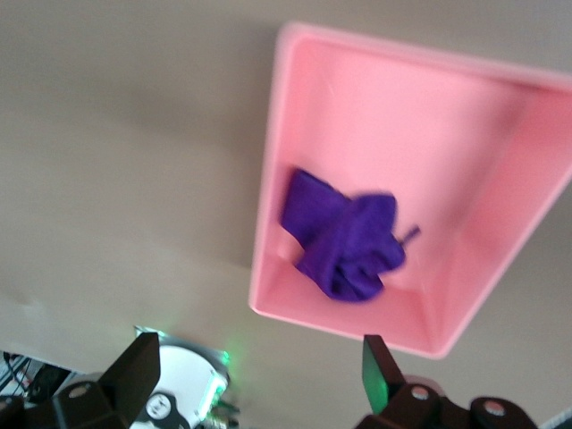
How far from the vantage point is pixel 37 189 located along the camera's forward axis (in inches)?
20.71

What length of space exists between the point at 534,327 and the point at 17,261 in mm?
874

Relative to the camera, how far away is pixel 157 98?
1.338ft

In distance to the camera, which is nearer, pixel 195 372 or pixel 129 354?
pixel 129 354

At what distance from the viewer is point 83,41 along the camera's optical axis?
0.385 m

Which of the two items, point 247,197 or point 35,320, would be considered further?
point 35,320

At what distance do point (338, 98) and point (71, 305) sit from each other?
2.152 feet

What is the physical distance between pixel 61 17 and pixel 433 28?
1.279 feet

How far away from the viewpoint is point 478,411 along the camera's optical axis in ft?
0.312

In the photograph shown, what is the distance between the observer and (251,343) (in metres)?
0.644

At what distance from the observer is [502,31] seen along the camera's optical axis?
31.0cm

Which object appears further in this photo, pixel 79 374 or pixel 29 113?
pixel 79 374

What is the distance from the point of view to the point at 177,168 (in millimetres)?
458

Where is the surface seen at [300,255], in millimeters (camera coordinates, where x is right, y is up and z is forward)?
(18, -56, 496)

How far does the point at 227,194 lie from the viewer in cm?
46.7

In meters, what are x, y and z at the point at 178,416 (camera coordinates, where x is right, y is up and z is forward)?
(-0.193, -0.352, 0.603)

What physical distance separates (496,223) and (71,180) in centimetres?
55.9

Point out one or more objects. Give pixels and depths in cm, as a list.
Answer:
- cloth (343,238): 42.6 cm
- pink bin (269,180): 32.5 cm
